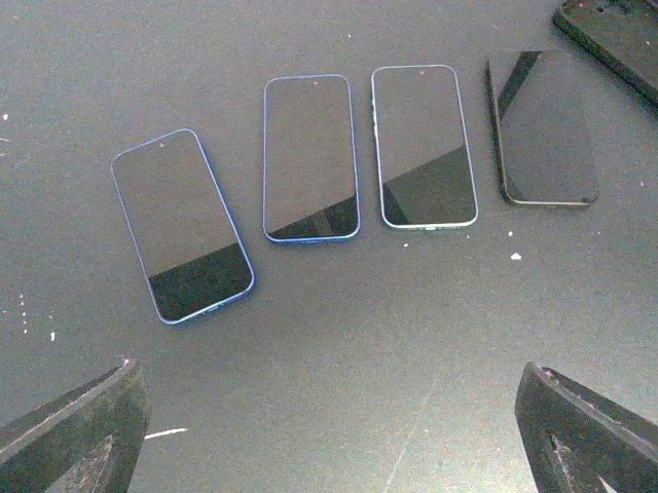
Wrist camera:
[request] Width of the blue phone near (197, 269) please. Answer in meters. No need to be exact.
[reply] 0.07 meters
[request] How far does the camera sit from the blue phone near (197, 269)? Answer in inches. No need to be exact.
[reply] 11 inches
